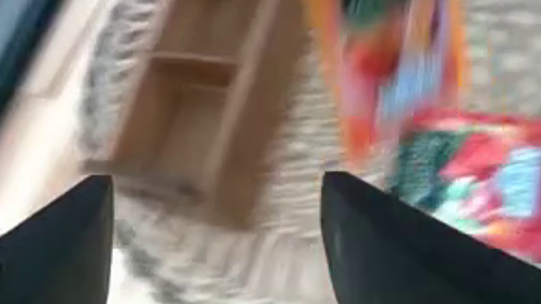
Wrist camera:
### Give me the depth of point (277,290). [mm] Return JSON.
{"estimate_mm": 322}

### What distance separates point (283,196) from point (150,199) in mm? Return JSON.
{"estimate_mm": 83}

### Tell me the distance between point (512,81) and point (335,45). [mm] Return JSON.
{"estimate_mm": 160}

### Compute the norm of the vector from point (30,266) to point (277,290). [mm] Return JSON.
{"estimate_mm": 262}

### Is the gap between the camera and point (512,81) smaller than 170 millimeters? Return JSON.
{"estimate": false}

